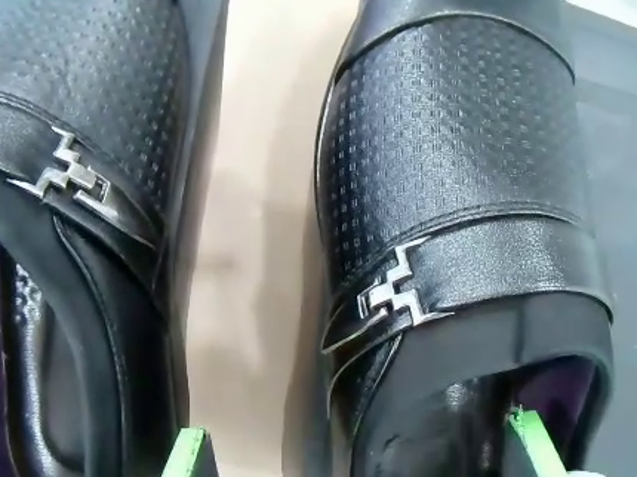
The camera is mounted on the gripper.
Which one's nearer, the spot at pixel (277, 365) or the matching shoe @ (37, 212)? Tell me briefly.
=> The matching shoe @ (37, 212), I think.
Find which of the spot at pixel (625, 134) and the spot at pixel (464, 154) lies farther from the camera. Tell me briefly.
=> The spot at pixel (625, 134), I'd say.
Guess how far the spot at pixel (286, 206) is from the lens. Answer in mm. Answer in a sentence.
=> The camera is 301 mm from the spot at pixel (286, 206).
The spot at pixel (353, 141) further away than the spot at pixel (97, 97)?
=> yes
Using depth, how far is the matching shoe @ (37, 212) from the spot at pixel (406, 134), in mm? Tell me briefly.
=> Somewhere around 105 mm.
